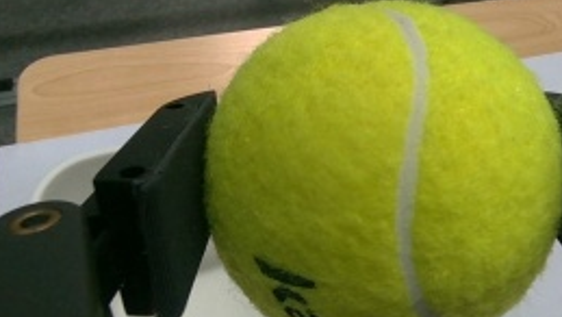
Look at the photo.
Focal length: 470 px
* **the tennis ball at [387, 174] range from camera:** 6 centimetres.
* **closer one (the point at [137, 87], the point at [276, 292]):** The point at [276, 292].
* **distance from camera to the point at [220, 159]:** 7 centimetres.
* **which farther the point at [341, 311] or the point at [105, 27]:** The point at [105, 27].
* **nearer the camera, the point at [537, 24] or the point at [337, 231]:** The point at [337, 231].
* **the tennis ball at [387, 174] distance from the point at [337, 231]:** 1 centimetre.
